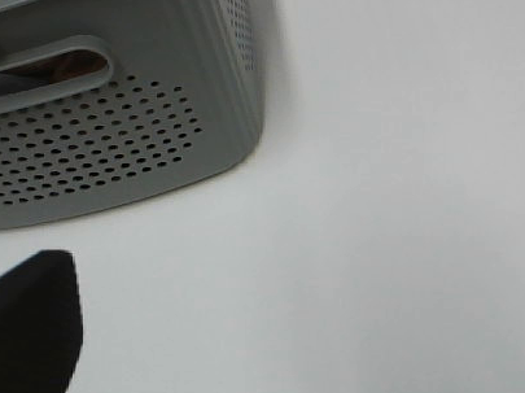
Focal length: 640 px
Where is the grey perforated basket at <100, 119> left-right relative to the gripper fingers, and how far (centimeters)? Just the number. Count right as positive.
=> -12.3
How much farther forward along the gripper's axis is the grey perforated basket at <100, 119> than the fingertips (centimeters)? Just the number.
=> 25.2
